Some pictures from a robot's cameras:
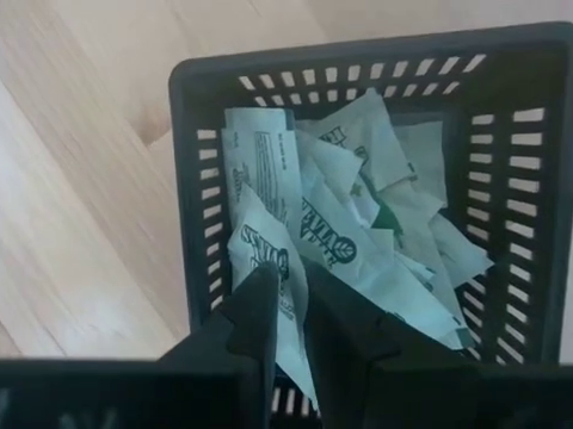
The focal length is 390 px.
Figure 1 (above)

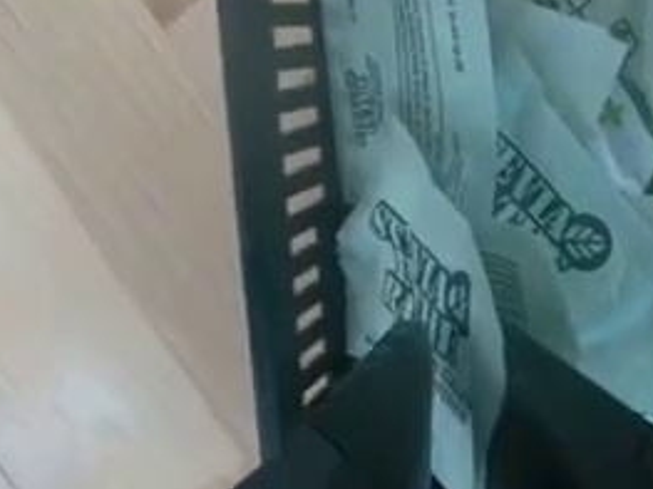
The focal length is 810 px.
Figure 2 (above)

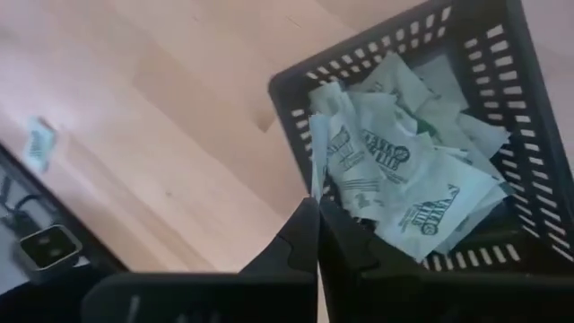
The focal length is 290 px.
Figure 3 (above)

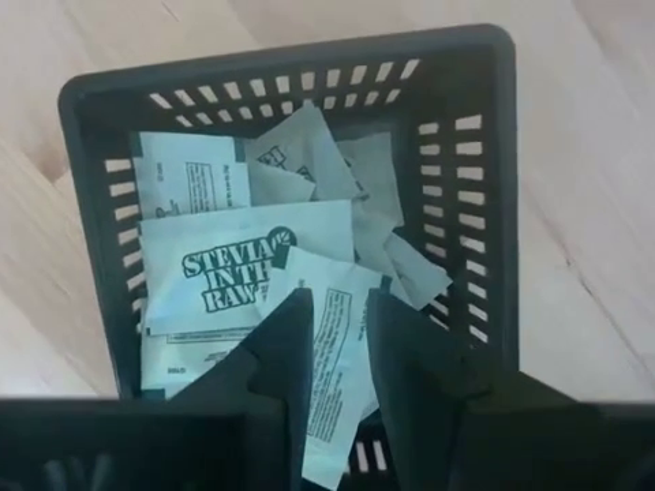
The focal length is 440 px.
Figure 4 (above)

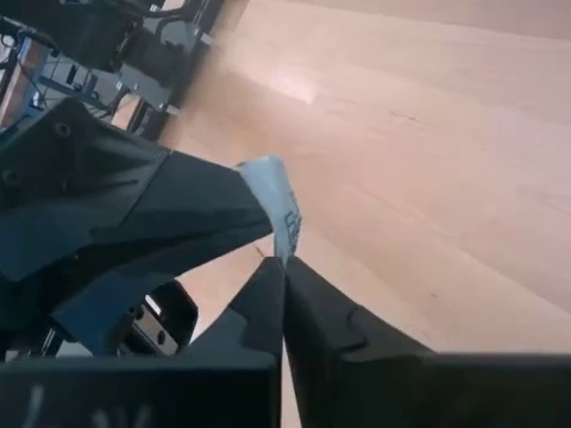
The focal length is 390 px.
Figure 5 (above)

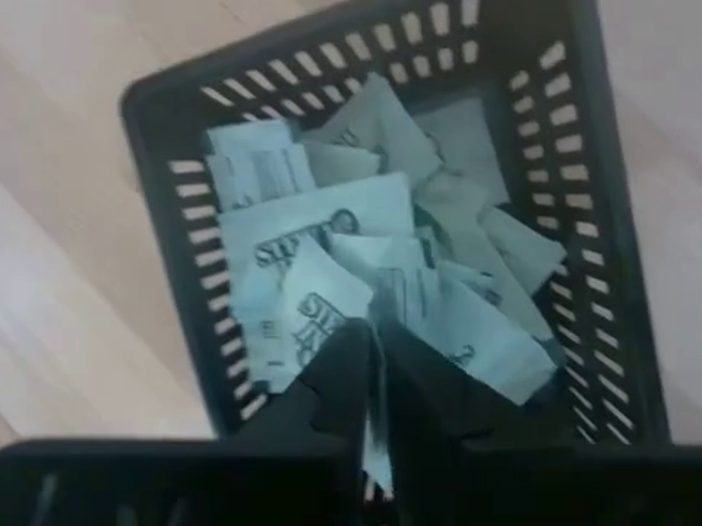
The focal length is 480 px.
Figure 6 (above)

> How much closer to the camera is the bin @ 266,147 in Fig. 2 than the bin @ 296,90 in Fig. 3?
3.8 centimetres.
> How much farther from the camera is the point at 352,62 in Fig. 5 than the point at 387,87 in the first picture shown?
21.7 centimetres.
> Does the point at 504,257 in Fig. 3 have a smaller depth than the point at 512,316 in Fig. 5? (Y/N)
Y.
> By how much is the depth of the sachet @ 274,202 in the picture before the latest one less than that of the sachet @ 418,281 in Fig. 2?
2.1 centimetres.
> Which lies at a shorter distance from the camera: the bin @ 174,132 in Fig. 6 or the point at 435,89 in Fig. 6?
The bin @ 174,132 in Fig. 6.
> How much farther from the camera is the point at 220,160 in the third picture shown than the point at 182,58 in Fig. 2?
6.4 centimetres.
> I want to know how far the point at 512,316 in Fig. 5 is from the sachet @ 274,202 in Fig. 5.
~19.4 centimetres.
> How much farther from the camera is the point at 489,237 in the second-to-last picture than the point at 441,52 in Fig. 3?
8.5 centimetres.
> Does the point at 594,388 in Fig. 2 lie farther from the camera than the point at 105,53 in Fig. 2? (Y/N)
N.
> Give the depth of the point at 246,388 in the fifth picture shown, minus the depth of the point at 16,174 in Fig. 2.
-16.8 centimetres.
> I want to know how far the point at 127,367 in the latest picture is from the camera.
~20.3 centimetres.
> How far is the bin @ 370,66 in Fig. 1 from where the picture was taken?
~11.9 centimetres.
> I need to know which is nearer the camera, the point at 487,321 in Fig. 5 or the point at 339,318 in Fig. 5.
The point at 339,318 in Fig. 5.
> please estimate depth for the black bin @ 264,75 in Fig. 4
~11.4 centimetres.
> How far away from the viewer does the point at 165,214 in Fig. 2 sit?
~19.3 centimetres.
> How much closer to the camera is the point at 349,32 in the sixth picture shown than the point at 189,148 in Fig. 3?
14.0 centimetres.
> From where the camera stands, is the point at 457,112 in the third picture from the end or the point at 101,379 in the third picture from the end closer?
The point at 457,112 in the third picture from the end.
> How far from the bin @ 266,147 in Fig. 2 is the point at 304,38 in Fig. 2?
~2.2 centimetres.
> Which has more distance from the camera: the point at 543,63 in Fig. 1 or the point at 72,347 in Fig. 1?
The point at 72,347 in Fig. 1.
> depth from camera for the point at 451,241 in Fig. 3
~18.0 centimetres.
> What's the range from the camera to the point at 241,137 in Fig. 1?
~13.3 centimetres.
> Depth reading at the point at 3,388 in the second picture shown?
~22.1 centimetres.
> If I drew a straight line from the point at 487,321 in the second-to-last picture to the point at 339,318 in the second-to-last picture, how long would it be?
~20.8 centimetres.
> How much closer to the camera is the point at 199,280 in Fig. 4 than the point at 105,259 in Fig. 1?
6.8 centimetres.
